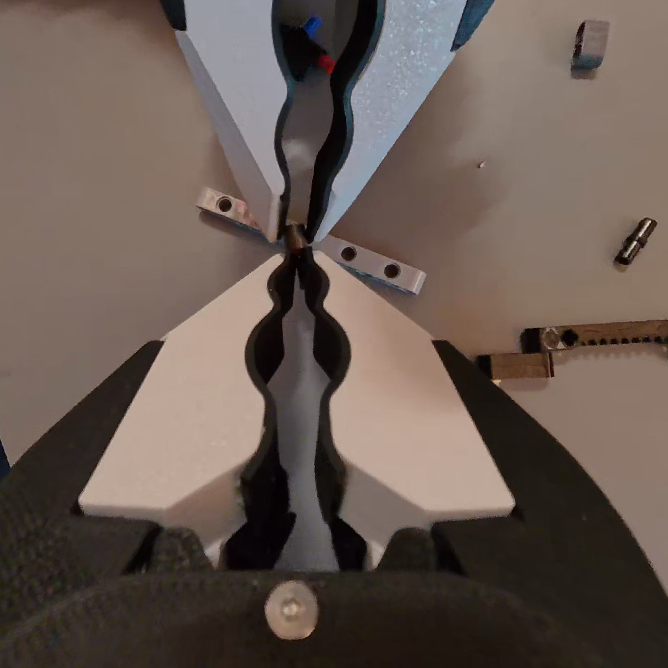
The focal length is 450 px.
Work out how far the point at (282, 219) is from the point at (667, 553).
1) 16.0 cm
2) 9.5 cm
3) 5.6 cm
1) 16.0 cm
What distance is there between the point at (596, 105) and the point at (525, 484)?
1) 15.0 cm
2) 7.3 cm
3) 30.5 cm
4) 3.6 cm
1) 15.0 cm
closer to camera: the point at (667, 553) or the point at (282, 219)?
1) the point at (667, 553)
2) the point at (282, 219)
2) the point at (282, 219)
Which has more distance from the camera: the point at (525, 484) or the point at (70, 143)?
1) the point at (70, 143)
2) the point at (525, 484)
1) the point at (70, 143)
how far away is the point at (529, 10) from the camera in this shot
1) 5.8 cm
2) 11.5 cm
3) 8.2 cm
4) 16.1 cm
4) 16.1 cm
